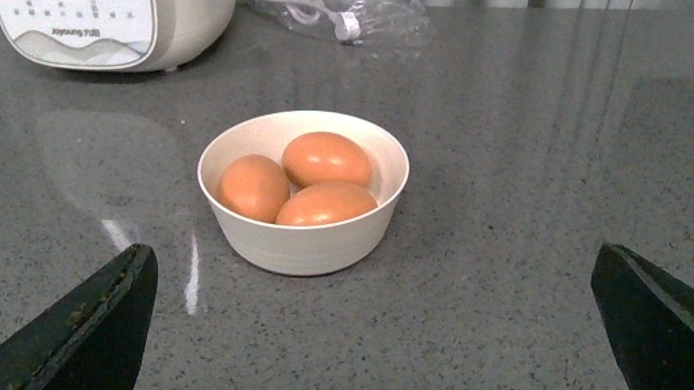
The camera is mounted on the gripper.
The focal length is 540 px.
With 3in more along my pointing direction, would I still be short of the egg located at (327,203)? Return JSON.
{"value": true}

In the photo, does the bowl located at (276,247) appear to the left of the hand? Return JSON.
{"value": true}

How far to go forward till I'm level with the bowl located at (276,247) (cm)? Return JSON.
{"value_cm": 13.0}

